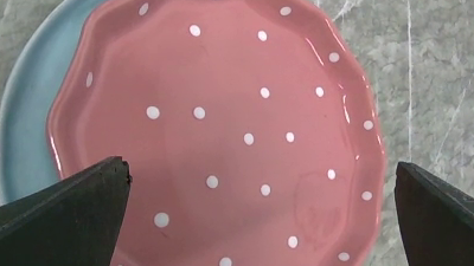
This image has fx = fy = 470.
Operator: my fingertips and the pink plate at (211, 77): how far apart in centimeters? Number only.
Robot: 10.7
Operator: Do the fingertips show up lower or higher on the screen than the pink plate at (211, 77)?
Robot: lower
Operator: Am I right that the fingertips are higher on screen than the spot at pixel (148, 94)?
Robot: no
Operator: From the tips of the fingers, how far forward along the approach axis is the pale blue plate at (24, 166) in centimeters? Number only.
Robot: 2.7
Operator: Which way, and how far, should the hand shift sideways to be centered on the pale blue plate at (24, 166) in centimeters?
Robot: left 10.4
